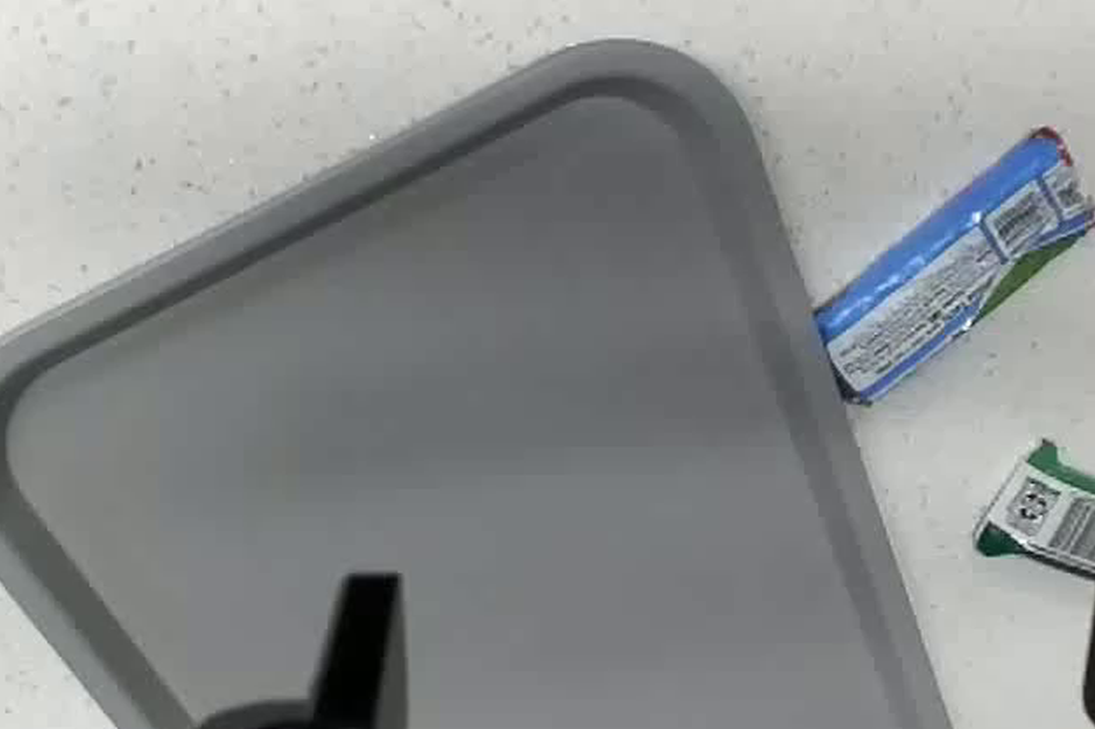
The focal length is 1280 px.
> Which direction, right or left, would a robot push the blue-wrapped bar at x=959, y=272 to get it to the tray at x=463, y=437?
left
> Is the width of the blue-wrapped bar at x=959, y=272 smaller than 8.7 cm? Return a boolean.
True
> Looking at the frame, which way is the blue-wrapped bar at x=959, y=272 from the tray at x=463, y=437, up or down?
up
